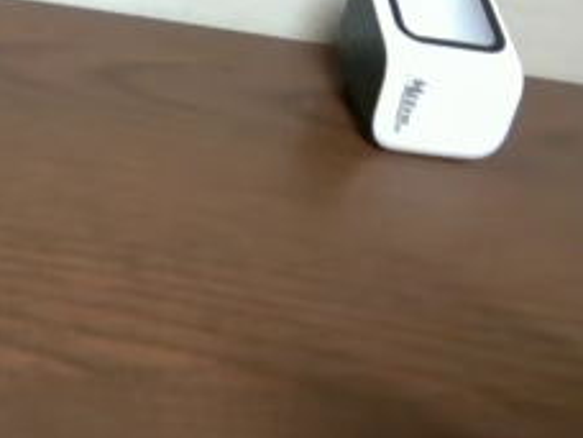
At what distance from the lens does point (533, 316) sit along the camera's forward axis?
0.428 meters

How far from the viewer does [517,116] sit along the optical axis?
2.053 ft

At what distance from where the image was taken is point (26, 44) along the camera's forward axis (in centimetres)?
51.0

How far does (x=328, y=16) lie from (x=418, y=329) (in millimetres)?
309

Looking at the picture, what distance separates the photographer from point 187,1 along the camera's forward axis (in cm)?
59.7

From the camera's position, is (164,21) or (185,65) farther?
(164,21)

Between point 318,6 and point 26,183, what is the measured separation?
0.306 m

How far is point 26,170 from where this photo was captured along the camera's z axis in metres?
0.403

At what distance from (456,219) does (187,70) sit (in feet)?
0.632

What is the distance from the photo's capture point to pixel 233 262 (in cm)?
39.3

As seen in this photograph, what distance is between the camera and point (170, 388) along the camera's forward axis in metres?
0.318

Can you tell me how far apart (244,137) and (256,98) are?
0.054m

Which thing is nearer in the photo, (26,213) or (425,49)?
(26,213)

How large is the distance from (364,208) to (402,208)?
0.024m

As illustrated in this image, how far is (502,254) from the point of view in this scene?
466 mm

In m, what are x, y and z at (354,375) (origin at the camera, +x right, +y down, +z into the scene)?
(0.024, 0.064, 0.356)

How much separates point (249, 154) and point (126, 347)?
0.586 feet

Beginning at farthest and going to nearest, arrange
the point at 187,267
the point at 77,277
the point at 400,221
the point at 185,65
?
1. the point at 185,65
2. the point at 400,221
3. the point at 187,267
4. the point at 77,277

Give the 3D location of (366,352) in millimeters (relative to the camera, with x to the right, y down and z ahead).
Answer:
(30, 57, 371)

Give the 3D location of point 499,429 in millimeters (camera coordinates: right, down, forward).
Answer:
(81, 84, 357)

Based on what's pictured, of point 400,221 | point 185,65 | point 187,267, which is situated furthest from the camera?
point 185,65

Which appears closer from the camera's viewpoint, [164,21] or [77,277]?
[77,277]

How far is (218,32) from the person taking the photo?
0.606m
